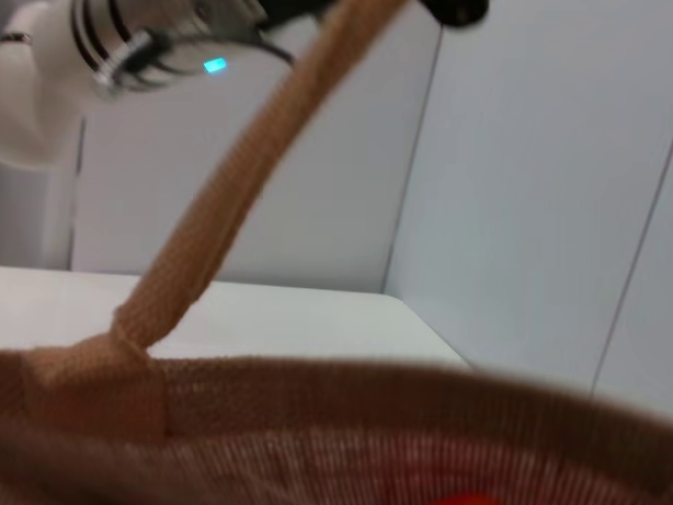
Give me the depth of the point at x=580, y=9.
Around 58.5 cm
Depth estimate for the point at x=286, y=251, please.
Around 84.7 cm
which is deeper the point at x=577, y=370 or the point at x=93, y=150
The point at x=93, y=150
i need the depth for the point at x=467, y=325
Around 71.4 cm
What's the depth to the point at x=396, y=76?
Around 83.4 cm
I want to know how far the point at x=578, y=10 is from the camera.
Around 58.8 cm
